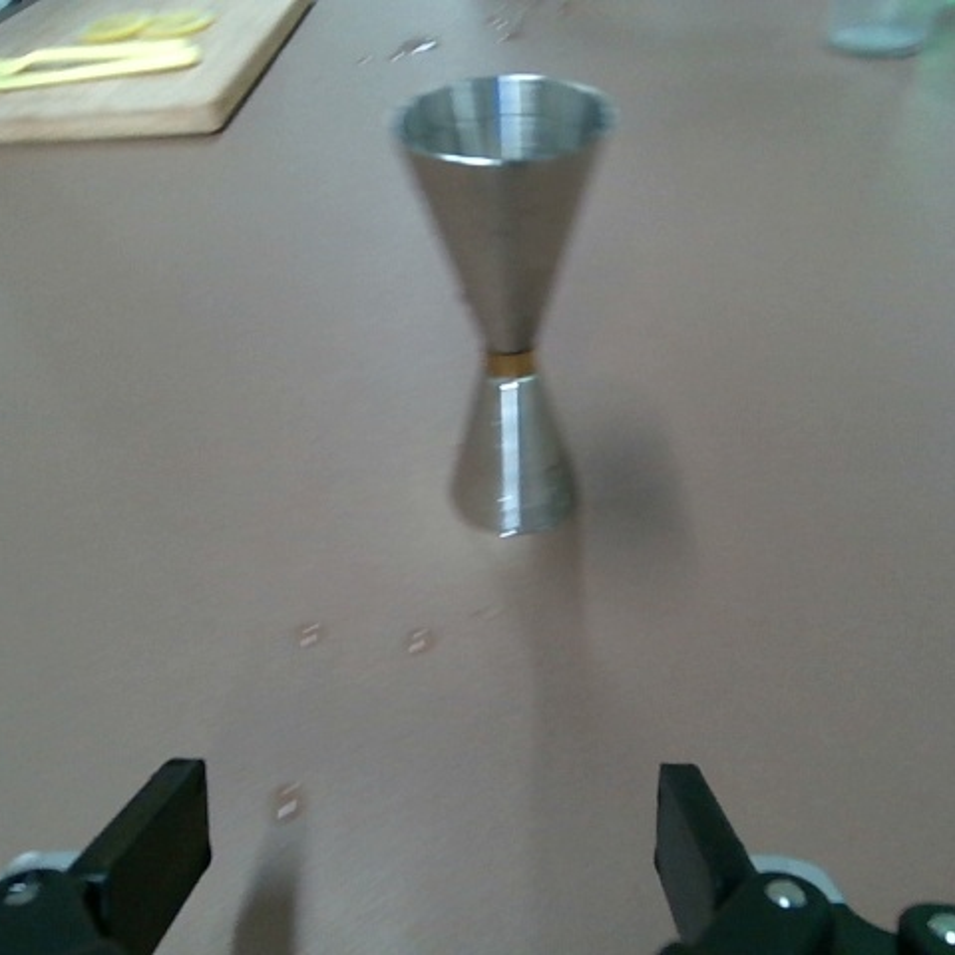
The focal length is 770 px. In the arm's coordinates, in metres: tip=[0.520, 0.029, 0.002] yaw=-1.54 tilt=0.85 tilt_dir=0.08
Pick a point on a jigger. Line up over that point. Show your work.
Jigger: at (524, 184)
Spot straight below the gripper: (443, 801)
Error right in the picture: about 0.027 m
Error up in the picture: about 0.082 m
Picture right, in the arm's axes = (cos(yaw), sin(yaw)) = (cos(-1.54), sin(-1.54)) = (0.031, -1.000)
Picture up, in the arm's axes = (-sin(yaw), cos(yaw)) = (1.000, 0.031)
Move = error right * picture right + error up * picture up = 0.027 * (0.031, -1.000) + 0.082 * (1.000, 0.031) = (0.083, -0.024) m
New position = tip + move = (0.520, 0.029) + (0.083, -0.024) = (0.603, 0.005) m
Length of the move = sqrt(0.083^2 + (-0.024)^2) = 0.086 m
Lined up to begin with (within 0.02 m)? 0.086 >= 0.02, so no
